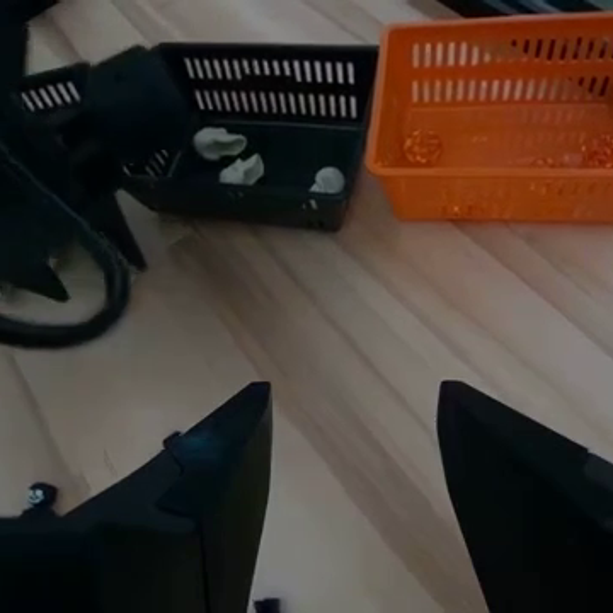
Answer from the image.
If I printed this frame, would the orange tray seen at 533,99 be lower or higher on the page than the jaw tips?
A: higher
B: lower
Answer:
A
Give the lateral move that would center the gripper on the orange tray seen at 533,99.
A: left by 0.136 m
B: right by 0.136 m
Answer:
B
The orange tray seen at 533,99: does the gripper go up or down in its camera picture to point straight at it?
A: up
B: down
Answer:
A
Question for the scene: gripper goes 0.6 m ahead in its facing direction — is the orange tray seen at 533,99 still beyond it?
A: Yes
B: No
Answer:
B
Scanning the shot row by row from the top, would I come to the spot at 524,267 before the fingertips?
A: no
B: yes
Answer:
B
